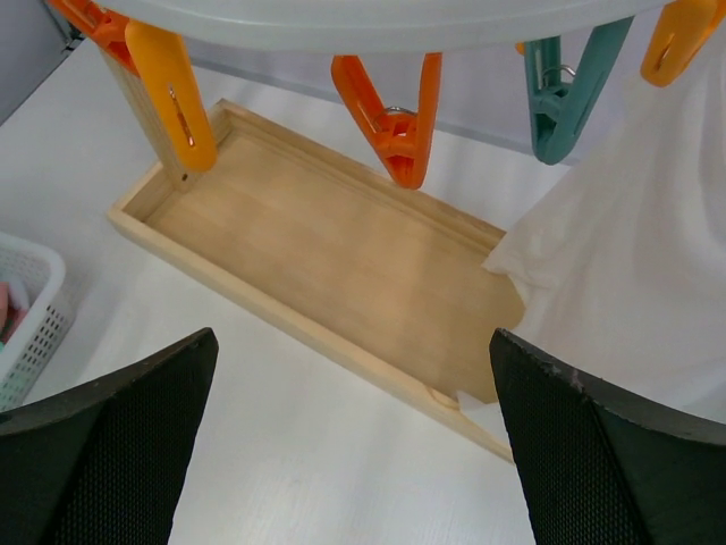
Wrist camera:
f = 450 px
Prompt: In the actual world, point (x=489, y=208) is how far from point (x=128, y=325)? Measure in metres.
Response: Somewhere around 0.498 metres.

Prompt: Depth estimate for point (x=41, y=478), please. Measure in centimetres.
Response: Roughly 6.7 centimetres from the viewpoint.

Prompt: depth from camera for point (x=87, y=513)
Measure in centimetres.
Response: Depth: 7.8 centimetres.

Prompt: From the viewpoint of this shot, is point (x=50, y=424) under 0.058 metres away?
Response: no

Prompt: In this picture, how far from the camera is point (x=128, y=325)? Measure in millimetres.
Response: Looks like 536 millimetres.

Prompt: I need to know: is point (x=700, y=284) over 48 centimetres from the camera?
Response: no

